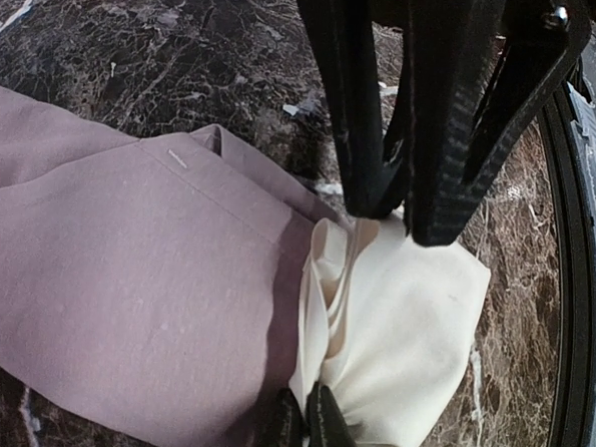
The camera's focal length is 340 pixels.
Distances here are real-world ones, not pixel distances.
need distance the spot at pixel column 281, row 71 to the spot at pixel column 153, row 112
Roughly 5.9 centimetres.
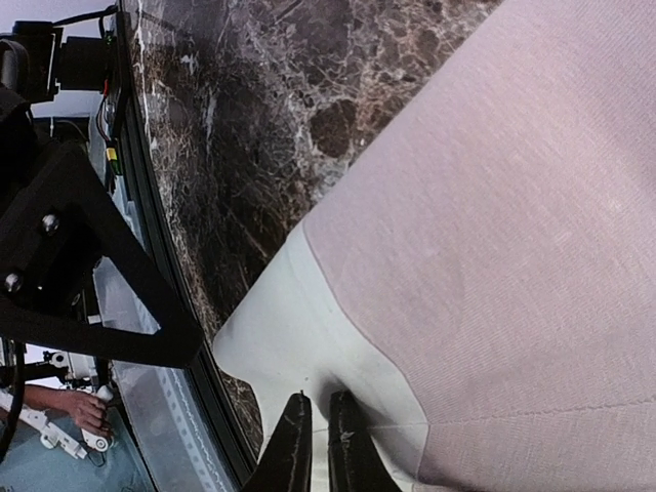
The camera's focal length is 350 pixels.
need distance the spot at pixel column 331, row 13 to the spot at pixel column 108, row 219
Roughly 8.9 centimetres.
